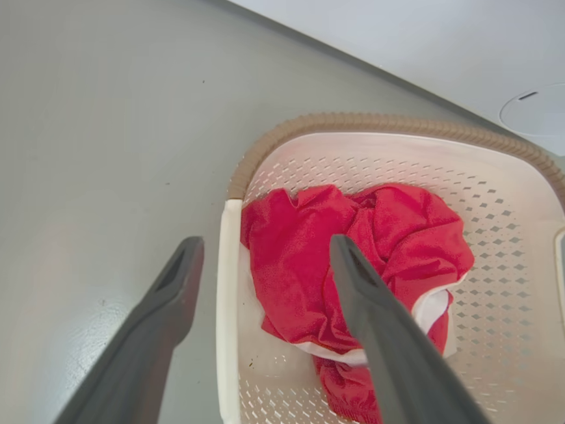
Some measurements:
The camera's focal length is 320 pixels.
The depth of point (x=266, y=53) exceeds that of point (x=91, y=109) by 2 inches.
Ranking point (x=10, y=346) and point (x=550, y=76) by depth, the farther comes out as point (x=550, y=76).
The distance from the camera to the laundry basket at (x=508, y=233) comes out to 12 inches.
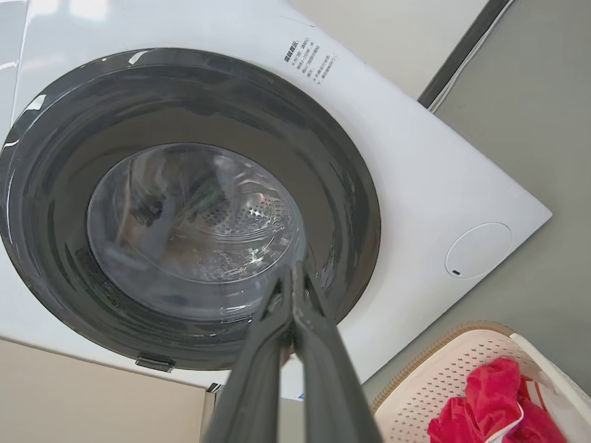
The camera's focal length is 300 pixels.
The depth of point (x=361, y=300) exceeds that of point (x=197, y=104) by 7 inches.
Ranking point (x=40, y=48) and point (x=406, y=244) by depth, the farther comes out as point (x=406, y=244).
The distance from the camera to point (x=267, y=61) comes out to 11 inches.
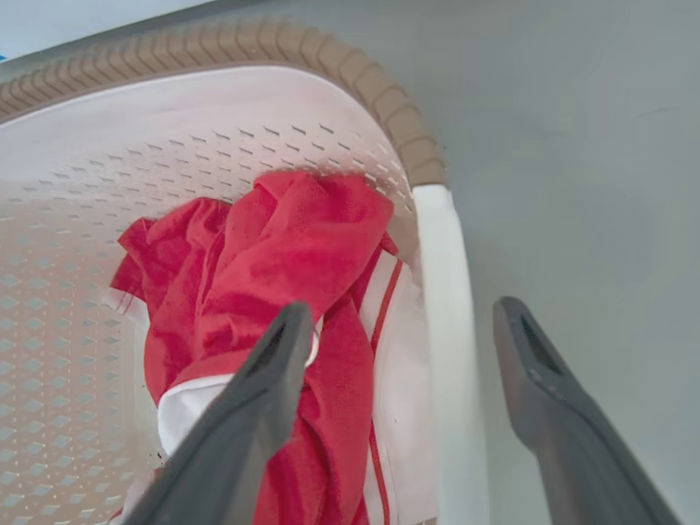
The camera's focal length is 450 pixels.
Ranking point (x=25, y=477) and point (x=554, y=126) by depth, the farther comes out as point (x=25, y=477).
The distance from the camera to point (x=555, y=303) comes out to 8 inches.
